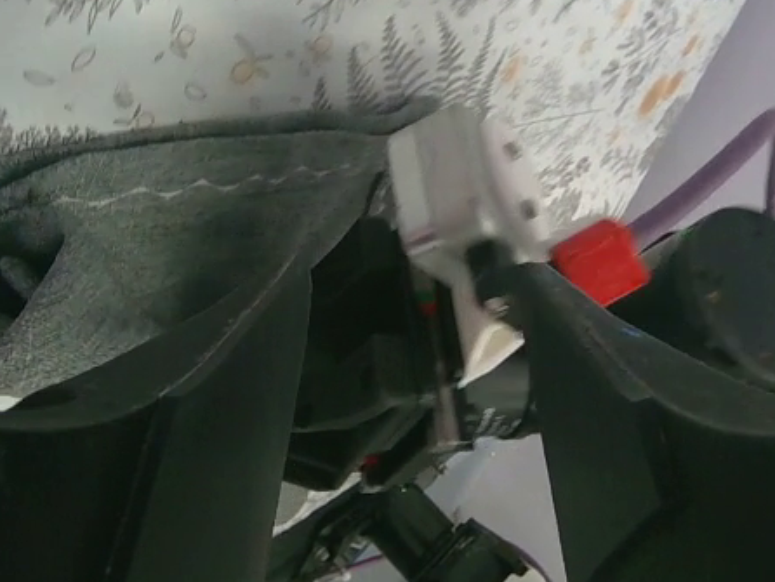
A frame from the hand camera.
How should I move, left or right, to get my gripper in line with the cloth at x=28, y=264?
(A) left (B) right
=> A
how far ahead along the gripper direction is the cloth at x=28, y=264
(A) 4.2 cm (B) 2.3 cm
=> B
